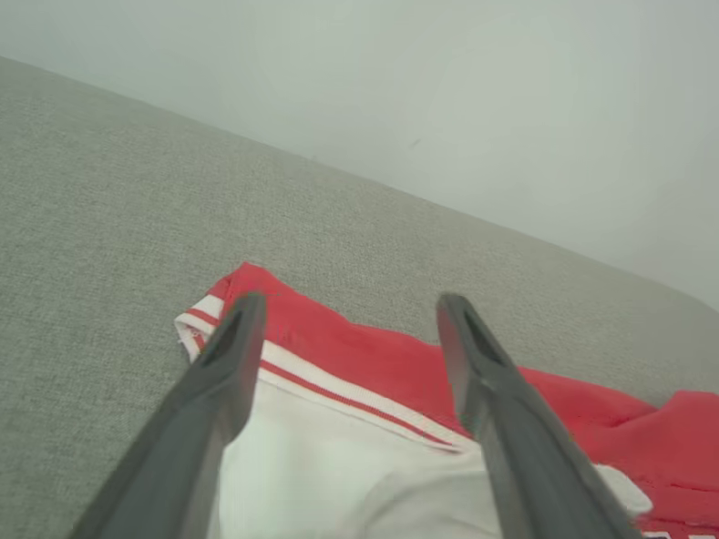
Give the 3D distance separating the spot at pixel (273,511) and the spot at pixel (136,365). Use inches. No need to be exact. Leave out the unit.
3
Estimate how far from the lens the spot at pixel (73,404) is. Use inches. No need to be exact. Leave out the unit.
6
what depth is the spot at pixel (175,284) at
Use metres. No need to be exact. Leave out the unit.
0.21
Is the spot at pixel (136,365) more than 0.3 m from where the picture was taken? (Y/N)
N.
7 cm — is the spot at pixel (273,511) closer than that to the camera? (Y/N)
N.
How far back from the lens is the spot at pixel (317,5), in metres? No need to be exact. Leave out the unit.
0.47
